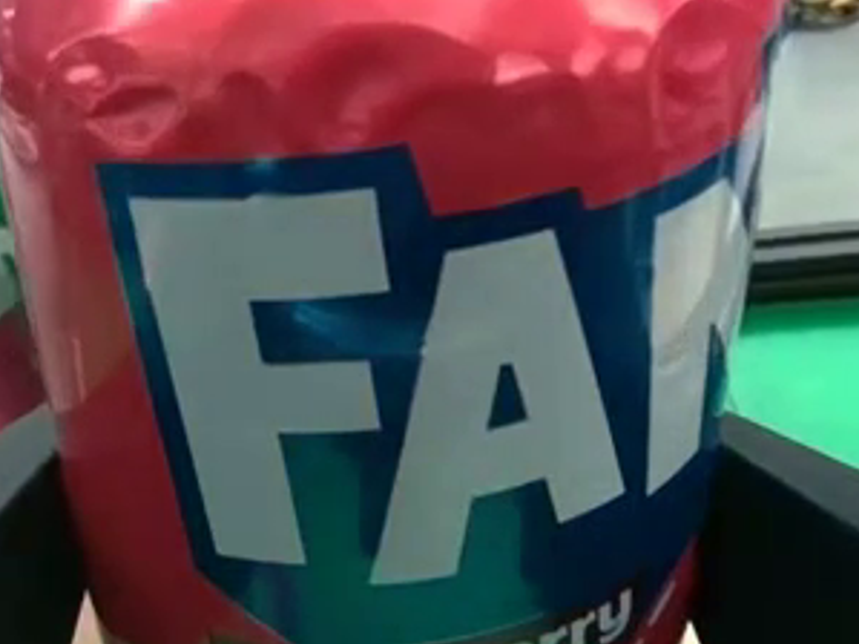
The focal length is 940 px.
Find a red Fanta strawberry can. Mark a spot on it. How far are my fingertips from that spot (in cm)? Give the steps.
Where the fingertips would meet: at (399, 445), depth ≈ 10.9 cm
Red Fanta strawberry can: at (380, 12), depth ≈ 5.4 cm
Forward = object depth - fingertip depth = 5.4 - 10.9 = -5.5 cm
Right of the fingertips ≈ -0.6 cm
Down from the fingertips ≈ -3.4 cm
Straight-line distance = sqrt(forward^2 + right^2 + down^2) = sqrt((-5.5)^2 + (-0.6)^2 + (-3.4)^2) = 6.5 cm
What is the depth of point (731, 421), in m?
0.096
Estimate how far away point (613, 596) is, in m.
0.075
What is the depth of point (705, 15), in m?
0.060
